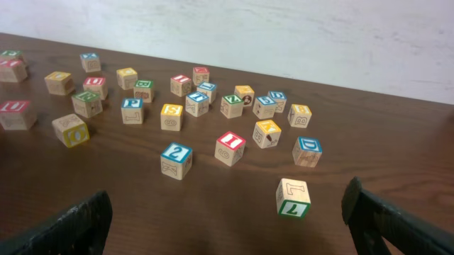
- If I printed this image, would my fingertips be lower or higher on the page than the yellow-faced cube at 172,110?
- Lower
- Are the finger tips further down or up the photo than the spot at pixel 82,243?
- Up
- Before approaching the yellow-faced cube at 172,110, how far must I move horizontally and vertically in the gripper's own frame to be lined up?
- Left: 8 centimetres, then down: 5 centimetres
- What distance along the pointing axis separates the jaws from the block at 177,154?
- 17 centimetres
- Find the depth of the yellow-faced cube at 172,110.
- 35 centimetres
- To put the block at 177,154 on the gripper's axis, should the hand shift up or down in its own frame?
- Down
